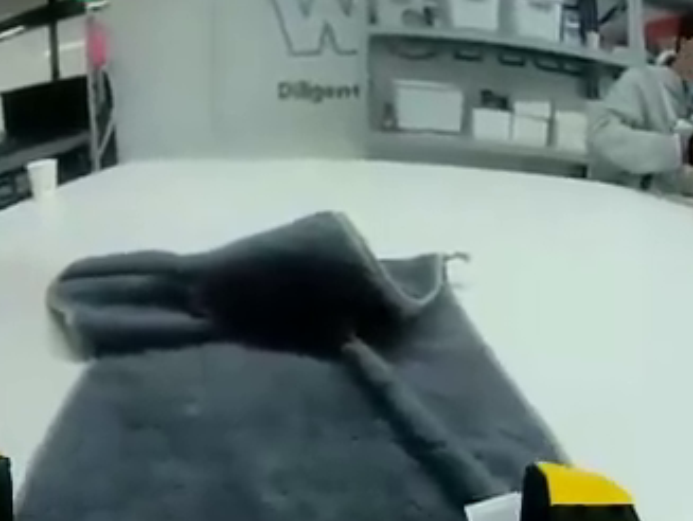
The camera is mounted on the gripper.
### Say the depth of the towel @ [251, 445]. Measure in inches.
9.3

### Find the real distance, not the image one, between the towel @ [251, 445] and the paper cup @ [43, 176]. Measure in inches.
33.2

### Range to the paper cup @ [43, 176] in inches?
30.6

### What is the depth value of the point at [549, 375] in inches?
12.9

